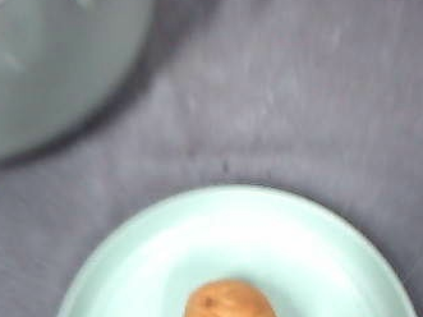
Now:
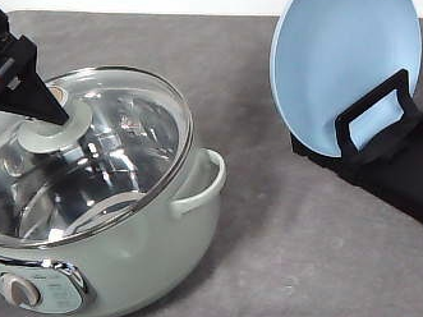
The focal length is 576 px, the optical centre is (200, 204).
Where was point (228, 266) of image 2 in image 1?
[171, 75]
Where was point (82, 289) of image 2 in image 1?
out of view
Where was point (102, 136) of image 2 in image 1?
out of view
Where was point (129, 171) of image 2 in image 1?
out of view
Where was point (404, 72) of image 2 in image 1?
out of view
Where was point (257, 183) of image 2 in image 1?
out of view
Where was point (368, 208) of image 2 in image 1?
out of view
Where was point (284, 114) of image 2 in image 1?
out of view
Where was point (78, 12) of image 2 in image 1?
out of view
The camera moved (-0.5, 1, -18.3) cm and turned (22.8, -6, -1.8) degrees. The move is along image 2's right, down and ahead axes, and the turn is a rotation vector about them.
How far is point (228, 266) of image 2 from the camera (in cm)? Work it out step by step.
Same point in image 1: (171, 75)
Lens distortion: small
Corrected for the turn = (171, 75) rotated by (-22.8, 6, 1.8) degrees = (233, 308)
Shift in y = 308 - 266 = 42 px
Pixels from centre = 308 - 204 = 104 px
Depth = (focal length × move down - pixels from centre × move ahead) / shift = (576 × 1 - 104 × (-18.3)) / 42 = (576 - (-1903.2)) / 42 = 2479.2 / 42 = 59.0 cm
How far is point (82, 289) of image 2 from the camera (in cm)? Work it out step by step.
Same point in image 1: out of view, so can't triangulate
Depth ≈ 50.4 cm
